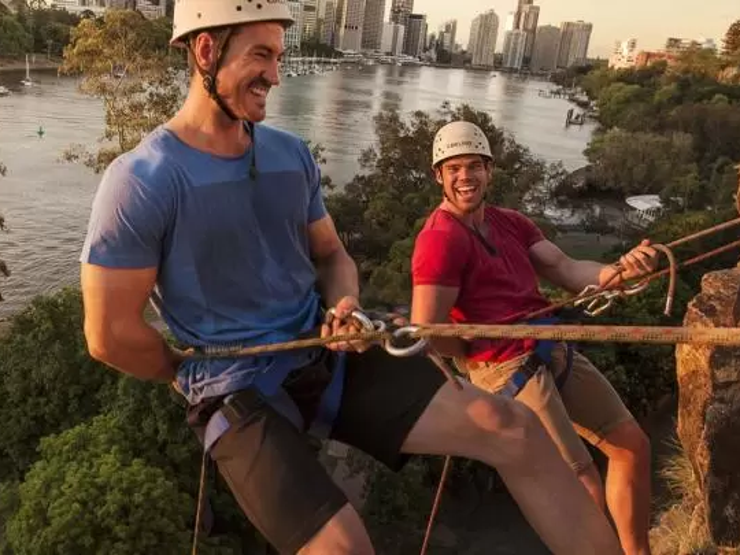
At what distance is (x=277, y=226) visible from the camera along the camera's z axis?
2571 millimetres

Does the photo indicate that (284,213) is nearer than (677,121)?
Yes

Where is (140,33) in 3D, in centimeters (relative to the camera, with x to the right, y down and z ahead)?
(-584, -622, 2122)

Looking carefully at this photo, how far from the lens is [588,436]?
4.02 meters

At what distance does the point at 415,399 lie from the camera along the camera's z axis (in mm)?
2583

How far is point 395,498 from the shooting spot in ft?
40.9

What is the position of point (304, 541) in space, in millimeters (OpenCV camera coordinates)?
(-180, 722, 2330)

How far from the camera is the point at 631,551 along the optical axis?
4.00m

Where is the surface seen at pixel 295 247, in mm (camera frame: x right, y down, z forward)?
(-235, -94, 2654)

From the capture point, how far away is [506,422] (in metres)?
2.52

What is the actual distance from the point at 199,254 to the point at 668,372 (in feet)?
52.3

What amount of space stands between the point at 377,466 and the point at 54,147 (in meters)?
31.3

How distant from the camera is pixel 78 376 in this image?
13.2 metres

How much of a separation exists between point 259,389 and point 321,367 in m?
0.22

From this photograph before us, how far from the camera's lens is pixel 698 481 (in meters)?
5.52

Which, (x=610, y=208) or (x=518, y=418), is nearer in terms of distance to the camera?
(x=518, y=418)

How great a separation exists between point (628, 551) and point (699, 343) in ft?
8.12

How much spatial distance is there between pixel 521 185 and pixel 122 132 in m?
14.3

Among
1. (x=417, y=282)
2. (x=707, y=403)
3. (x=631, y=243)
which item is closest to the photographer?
(x=417, y=282)

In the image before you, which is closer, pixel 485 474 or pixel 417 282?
pixel 417 282

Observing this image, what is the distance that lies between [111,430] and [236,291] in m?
9.61

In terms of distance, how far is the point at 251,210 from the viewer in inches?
96.4

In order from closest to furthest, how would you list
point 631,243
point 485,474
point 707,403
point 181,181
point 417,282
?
point 181,181
point 417,282
point 707,403
point 485,474
point 631,243
